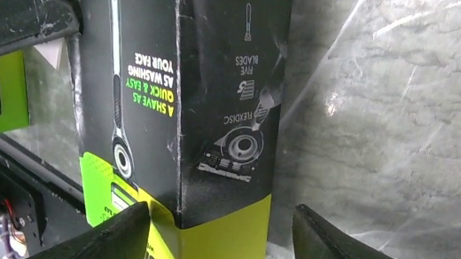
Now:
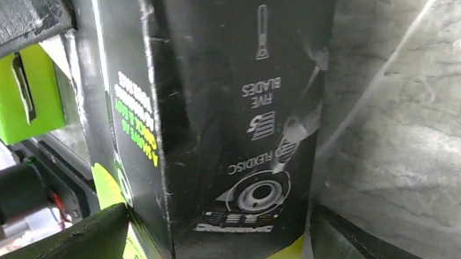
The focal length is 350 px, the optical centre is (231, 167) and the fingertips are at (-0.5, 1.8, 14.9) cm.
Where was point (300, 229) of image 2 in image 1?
[269, 187]
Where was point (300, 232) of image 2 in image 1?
[269, 191]
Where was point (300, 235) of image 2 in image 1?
[269, 193]
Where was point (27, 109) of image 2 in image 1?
out of view
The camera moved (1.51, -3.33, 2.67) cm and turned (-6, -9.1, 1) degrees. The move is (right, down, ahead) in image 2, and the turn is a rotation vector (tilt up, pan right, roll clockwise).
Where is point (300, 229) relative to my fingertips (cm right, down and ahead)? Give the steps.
In image 1: (269, 187)
Lens distortion: small
Without the rotation = (269, 187) rotated by (6, 9.1, -1) degrees = (327, 149)
Disparity in y = 149 - 229 = -80 px
Pixels from centre = 149 - 167 = -18 px
Depth = (focal length * move down - pixels from centre * move ahead) / disparity = (350 * (-3.33) - (-18) * 2.67) / (-80) = (-1165.5 - (-48.06)) / (-80) = -1117.44 / (-80) = 14.0 cm
Right of the camera = (x - centre x) * depth / focal length = (300 - 231) * 14.0 / 350 = 2.8 cm
Down from the camera = (y - centre y) * depth / focal length = (229 - 167) * 14.0 / 350 = 2.5 cm
Offset = (right, down, depth) - fingertips = (2.8, 2.5, 14.0) - (-0.5, 1.8, 14.9) = (3.3, 0.7, -0.9) cm
Between the fingers? maybe
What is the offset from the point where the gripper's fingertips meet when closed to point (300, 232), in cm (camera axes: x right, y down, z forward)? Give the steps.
In image 1: (269, 191)
Lens distortion: small
Without the rotation = (269, 191) rotated by (6, 9.1, -1) degrees = (327, 153)
Disparity in y = 153 - 232 = -79 px
Pixels from centre = 153 - 167 = -14 px
Depth = (focal length * move down - pixels from centre * move ahead) / disparity = (350 * (-3.33) - (-14) * 2.67) / (-79) = (-1165.5 - (-37.38)) / (-79) = -1128.12 / (-79) = 14.3 cm
Right of the camera = (x - centre x) * depth / focal length = (300 - 231) * 14.3 / 350 = 2.8 cm
Down from the camera = (y - centre y) * depth / focal length = (232 - 167) * 14.3 / 350 = 2.7 cm
Offset = (right, down, depth) - fingertips = (2.8, 2.7, 14.3) - (-0.5, 1.8, 14.9) = (3.3, 0.9, -0.6) cm
Between the fingers? maybe
